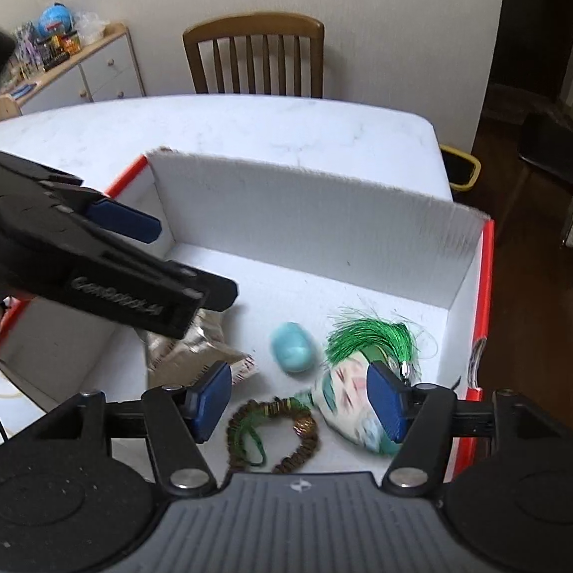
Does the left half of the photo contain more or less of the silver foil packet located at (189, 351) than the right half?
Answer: More
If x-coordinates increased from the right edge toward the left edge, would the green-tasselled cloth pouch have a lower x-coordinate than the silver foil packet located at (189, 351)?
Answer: Yes
